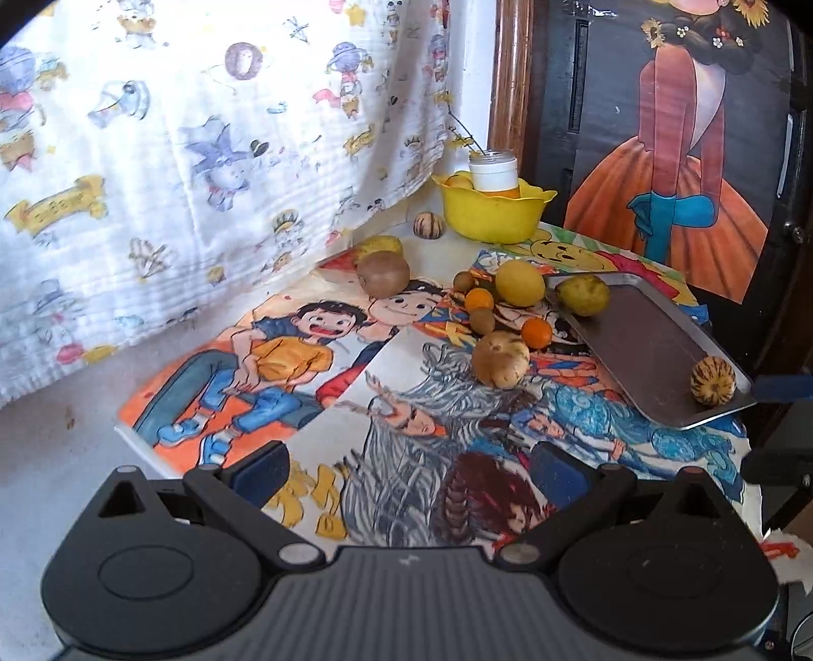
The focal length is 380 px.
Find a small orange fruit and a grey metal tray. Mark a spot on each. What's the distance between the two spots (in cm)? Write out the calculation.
Small orange fruit: pixel (537, 333), depth ≈ 36.6 cm
Grey metal tray: pixel (648, 342), depth ≈ 39.2 cm
Offset in the image plane ≈ 16.0 cm
Depth offset = 39.2 - 36.6 = 2.6 cm
Total distance = sqrt(offset in the image plane^2 + depth offset^2) = sqrt(16.0^2 + 2.6^2) = 16.2 cm
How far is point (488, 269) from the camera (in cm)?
53.8
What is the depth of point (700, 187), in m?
0.679
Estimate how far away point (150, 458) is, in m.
0.222
